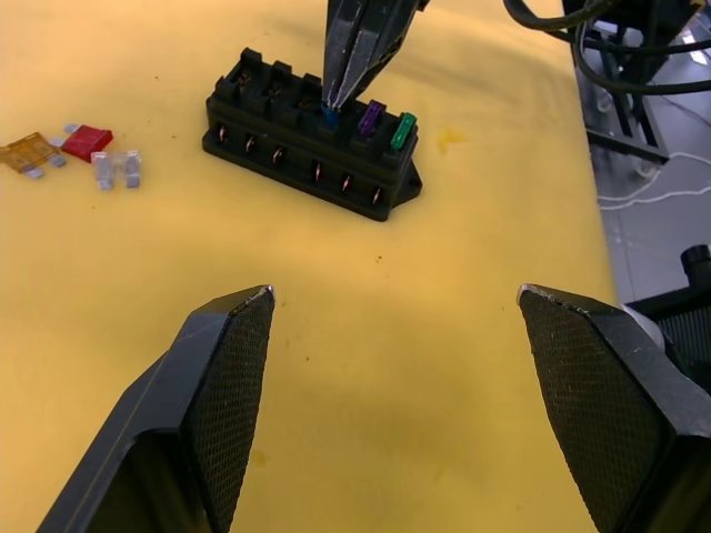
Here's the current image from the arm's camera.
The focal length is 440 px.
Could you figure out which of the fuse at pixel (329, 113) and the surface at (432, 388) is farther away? The fuse at pixel (329, 113)
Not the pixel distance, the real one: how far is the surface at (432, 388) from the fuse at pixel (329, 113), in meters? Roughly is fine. 0.12 m
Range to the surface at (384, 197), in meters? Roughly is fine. 0.20 m
